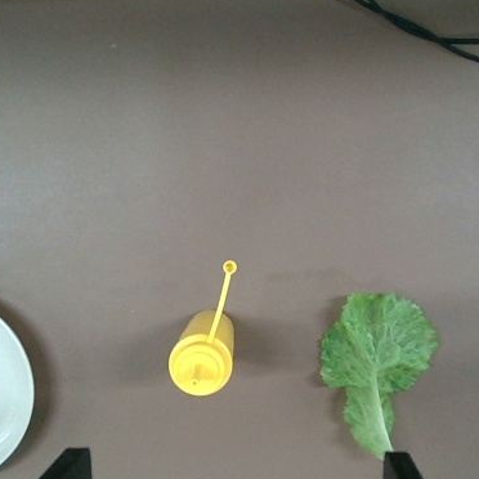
<question>If the arm is centered on the green lettuce leaf and needs to be centered on the yellow squeeze bottle at (201, 356), does it move left or right in the camera view?
1: right
2: left</question>
<answer>2</answer>
<question>To blur out the green lettuce leaf for privacy, which half of the image can stay sharp, right or left?
1: right
2: left</question>
<answer>2</answer>
<question>Turning the photo 90 degrees so its left edge becomes the bottom, would the yellow squeeze bottle at (201, 356) be above or below the gripper?
1: below
2: above</question>
<answer>1</answer>
